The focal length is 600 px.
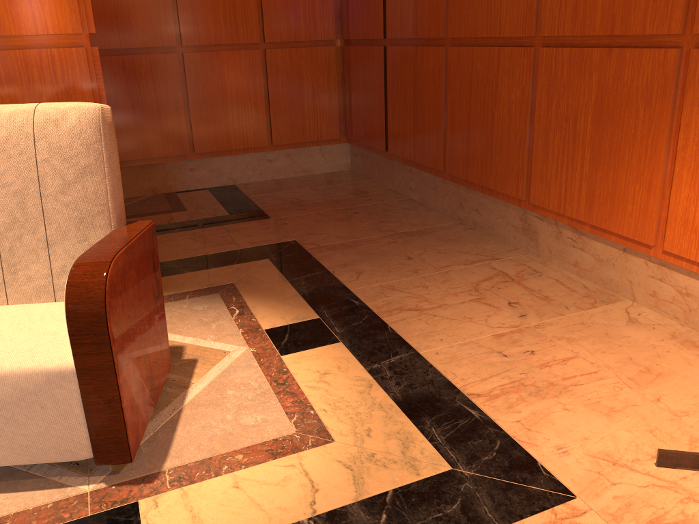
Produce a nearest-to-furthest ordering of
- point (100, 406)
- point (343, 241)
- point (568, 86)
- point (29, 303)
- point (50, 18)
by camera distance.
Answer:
1. point (100, 406)
2. point (29, 303)
3. point (50, 18)
4. point (568, 86)
5. point (343, 241)

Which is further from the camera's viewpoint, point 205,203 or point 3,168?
point 205,203

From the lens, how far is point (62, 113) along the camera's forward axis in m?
1.82

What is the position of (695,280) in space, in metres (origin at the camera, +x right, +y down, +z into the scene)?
(1.32, 0.16, 2.31)

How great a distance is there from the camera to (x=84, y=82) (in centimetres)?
232

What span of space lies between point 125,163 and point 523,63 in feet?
9.89

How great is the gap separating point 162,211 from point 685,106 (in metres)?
3.28

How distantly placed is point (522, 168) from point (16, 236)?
228cm

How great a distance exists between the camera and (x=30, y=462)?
1638 millimetres

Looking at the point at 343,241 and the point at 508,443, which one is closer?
the point at 508,443

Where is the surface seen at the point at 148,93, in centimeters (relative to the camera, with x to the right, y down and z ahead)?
(-148, -107, 445)

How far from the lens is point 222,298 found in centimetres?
278

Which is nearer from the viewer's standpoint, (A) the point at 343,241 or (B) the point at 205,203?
(A) the point at 343,241

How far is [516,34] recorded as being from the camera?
2.96 metres

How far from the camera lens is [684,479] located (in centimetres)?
158

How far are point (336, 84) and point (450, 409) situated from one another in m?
3.61

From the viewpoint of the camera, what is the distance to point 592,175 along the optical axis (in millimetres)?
2639

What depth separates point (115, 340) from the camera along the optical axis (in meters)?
1.56

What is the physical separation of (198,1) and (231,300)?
266 centimetres

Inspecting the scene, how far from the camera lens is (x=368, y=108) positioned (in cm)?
467

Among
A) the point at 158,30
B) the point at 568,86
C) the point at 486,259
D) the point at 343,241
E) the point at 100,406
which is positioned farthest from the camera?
the point at 158,30

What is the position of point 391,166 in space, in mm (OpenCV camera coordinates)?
(317, -542, 4570)

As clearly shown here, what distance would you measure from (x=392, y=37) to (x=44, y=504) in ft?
11.4
